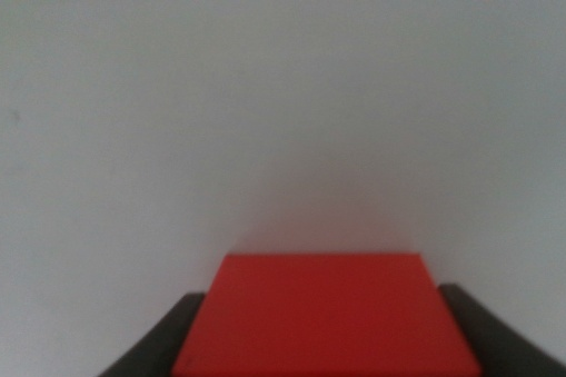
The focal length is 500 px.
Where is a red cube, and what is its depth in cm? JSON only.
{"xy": [327, 327], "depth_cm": 9.2}
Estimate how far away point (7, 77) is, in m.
0.117
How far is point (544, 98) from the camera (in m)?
0.123
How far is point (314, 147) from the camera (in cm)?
12.3
